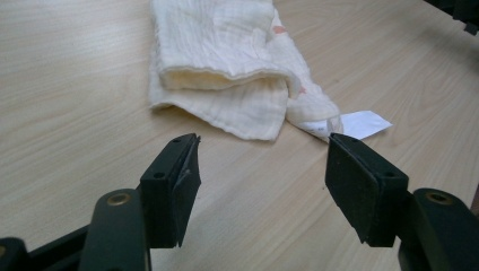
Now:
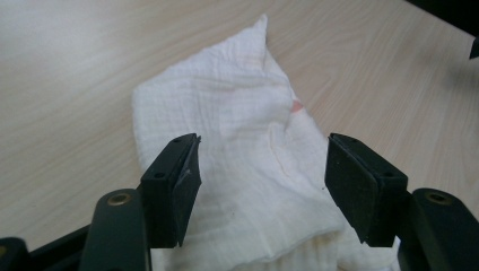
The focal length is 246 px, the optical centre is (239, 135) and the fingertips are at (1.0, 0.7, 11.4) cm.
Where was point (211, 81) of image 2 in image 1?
out of view
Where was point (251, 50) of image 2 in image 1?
out of view
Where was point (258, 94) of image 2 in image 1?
[246, 4]
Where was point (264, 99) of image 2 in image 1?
[251, 7]
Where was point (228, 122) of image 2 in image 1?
[221, 16]
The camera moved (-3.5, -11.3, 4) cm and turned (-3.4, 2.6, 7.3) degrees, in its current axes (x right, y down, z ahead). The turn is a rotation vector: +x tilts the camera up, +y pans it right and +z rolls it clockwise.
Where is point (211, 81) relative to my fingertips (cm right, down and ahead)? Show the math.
In image 1: out of view, so can't triangulate
Depth by eye ≈ 20.7 cm
Right of the camera = (x − centre x) × depth ÷ focal length = (211 − 239) × 20.7 ÷ 246 = -2.4 cm
Down from the camera = (y − centre y) × depth ÷ focal length = (81 − 135) × 20.7 ÷ 246 = -4.5 cm
Offset = (right, down, depth) − fingertips = (-2.4, -4.5, 20.7) − (1.0, 0.7, 11.4) = (-3.4, -5.2, 9.3) cm
Between the fingers? no
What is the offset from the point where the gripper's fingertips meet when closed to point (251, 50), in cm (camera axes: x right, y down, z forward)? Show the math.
In image 1: out of view, so can't triangulate
Depth by eye ≈ 24.6 cm
Right of the camera = (x − centre x) × depth ÷ focal length = (251 − 239) × 24.6 ÷ 246 = 1.2 cm
Down from the camera = (y − centre y) × depth ÷ focal length = (50 − 135) × 24.6 ÷ 246 = -8.5 cm
Offset = (right, down, depth) − fingertips = (1.2, -8.5, 24.6) − (1.0, 0.7, 11.4) = (0.2, -9.2, 13.2) cm
Between the fingers? no
